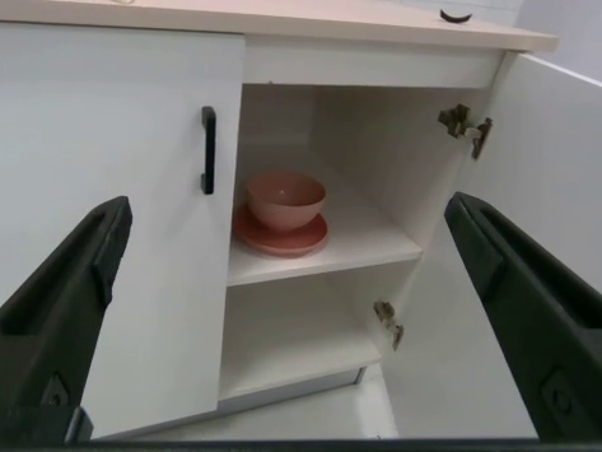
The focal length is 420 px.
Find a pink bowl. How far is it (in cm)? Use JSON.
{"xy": [284, 211], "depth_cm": 69.8}
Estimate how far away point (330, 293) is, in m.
1.03
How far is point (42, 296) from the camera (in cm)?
9.0
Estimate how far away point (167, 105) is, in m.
0.44
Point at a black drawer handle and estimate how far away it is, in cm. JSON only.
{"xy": [208, 113], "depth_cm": 44.8}
